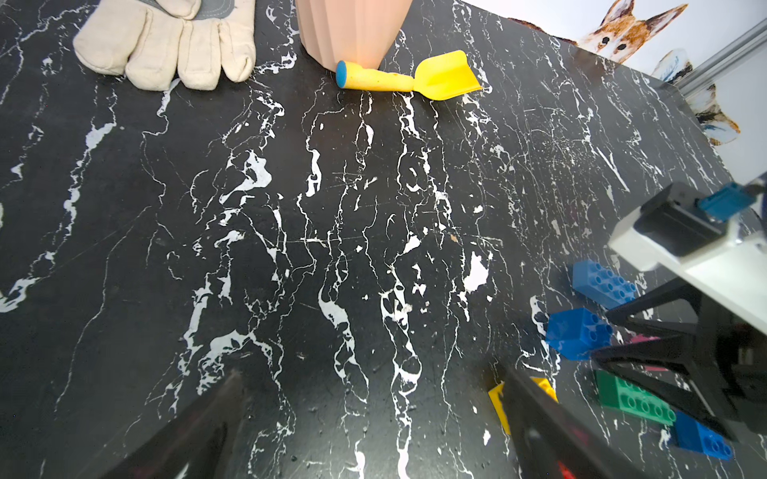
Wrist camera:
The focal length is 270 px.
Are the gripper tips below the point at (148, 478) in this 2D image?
No.

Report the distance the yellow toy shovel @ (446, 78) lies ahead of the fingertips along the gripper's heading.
Approximately 35.3 centimetres.

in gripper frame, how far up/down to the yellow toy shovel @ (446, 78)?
9.9 centimetres up.

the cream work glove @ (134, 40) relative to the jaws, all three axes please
22.3 centimetres to the left, 12.6 centimetres up and 23.5 centimetres forward.

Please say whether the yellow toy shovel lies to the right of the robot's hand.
Yes

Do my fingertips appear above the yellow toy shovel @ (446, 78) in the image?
No.

